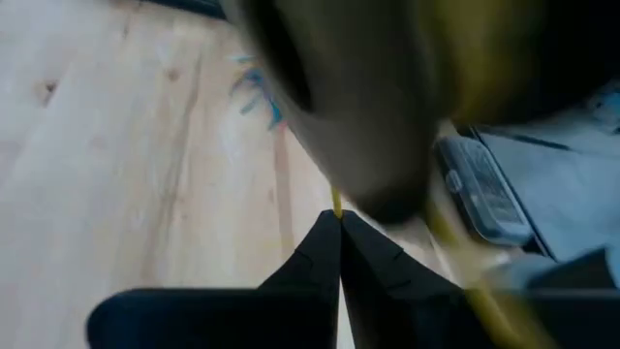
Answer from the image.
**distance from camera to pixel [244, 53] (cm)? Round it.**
About 43 centimeters.

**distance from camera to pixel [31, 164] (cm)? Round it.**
About 25 centimeters.

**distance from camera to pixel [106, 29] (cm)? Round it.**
About 37 centimeters.

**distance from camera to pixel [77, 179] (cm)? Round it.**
About 25 centimeters.

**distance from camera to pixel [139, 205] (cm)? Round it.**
About 26 centimeters.

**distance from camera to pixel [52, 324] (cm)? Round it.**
About 20 centimeters.

